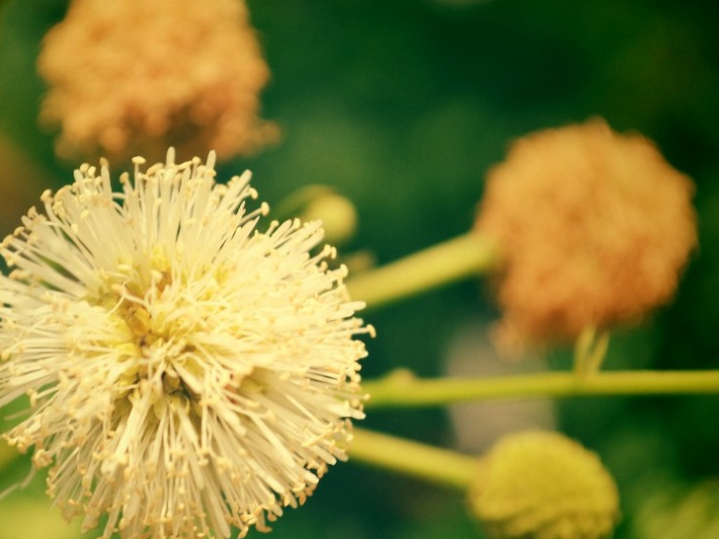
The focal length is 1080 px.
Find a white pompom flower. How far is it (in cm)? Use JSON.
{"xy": [170, 353], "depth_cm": 4.8}
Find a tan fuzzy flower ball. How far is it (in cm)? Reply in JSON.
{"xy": [584, 232], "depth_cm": 5.9}
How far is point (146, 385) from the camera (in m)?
0.046
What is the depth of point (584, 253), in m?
0.059
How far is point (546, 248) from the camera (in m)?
0.059
